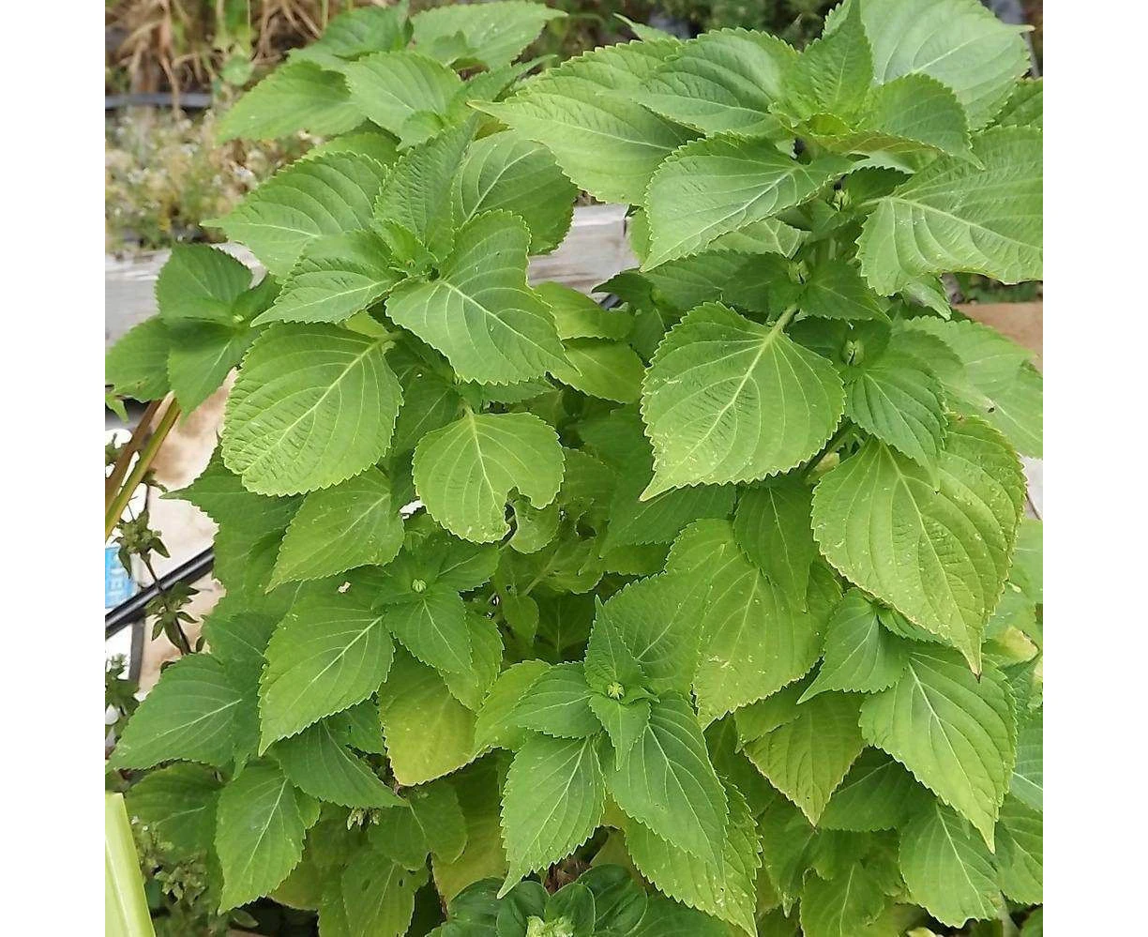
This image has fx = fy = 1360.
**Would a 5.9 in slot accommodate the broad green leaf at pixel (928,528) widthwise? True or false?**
True

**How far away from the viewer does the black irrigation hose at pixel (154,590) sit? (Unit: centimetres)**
Approximately 100.7 cm

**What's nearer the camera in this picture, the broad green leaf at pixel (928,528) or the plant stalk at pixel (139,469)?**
The broad green leaf

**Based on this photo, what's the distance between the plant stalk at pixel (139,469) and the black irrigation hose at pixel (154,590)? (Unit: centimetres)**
Approximately 25.4 cm

